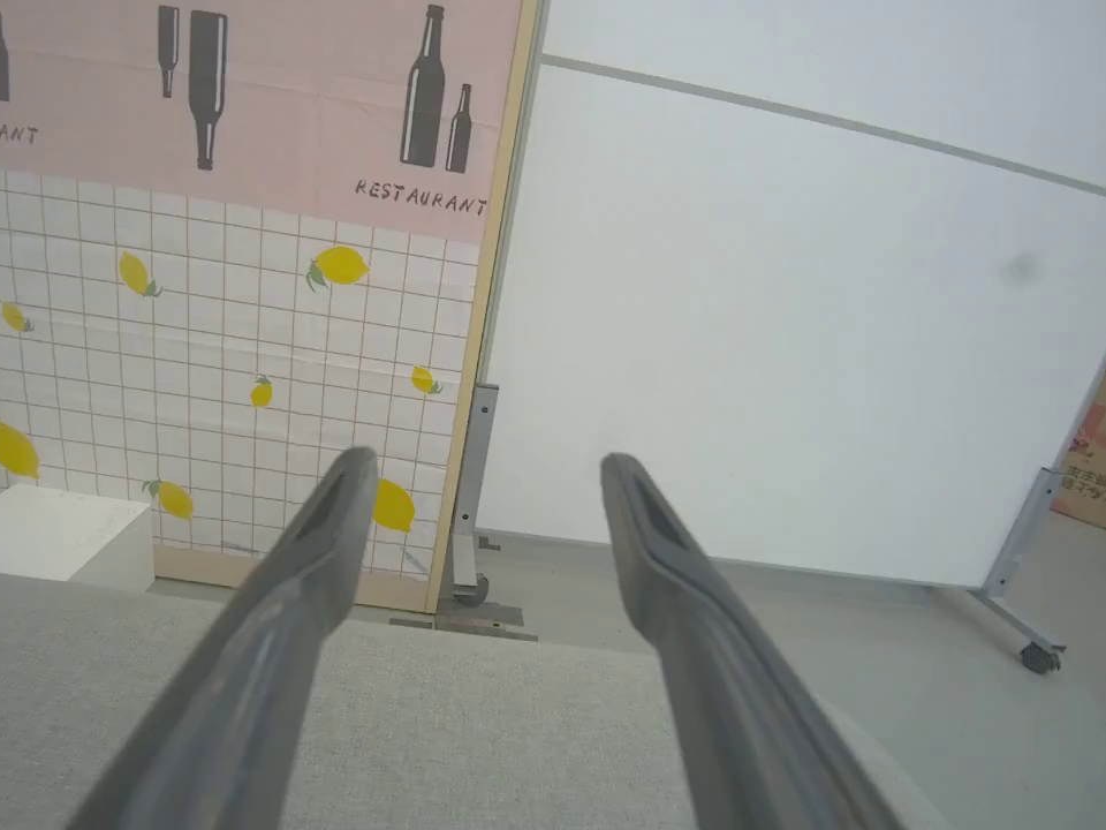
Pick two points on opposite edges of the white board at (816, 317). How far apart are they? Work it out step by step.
Actual size: about 77.0 cm
Edge pixels: (768, 563), (854, 132)
Apparent size = sqrt((854 - 768)^2 + (563 - 132)^2) = 439 px
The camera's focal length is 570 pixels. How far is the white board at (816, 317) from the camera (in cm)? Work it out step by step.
Distance = focal length * actual size / apparent size = 570 * 77.0 / 439 = 100.0 cm
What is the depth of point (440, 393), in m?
0.834
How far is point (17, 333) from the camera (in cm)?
80.3
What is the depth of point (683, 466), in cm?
105.5
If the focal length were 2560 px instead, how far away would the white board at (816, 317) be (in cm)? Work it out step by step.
Distance = focal length * actual size / apparent size = 2560 * 77.0 / 439 = 449.0 cm
